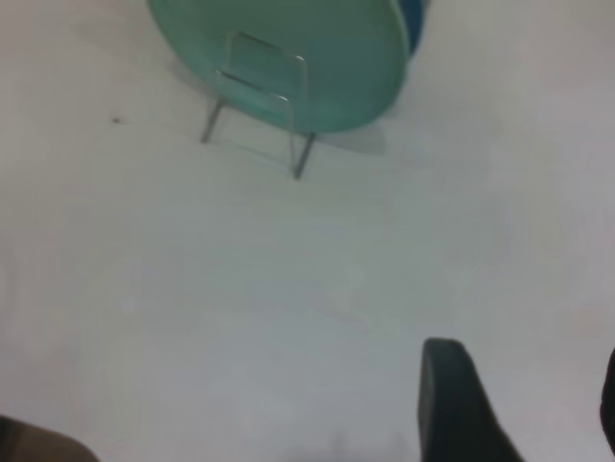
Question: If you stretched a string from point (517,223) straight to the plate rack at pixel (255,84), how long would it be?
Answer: 249 mm

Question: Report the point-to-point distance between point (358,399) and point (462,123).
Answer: 260 mm

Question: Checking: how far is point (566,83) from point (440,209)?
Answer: 185 mm

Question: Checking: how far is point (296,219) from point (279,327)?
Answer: 90 mm

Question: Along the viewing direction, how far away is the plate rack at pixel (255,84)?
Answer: 492 mm

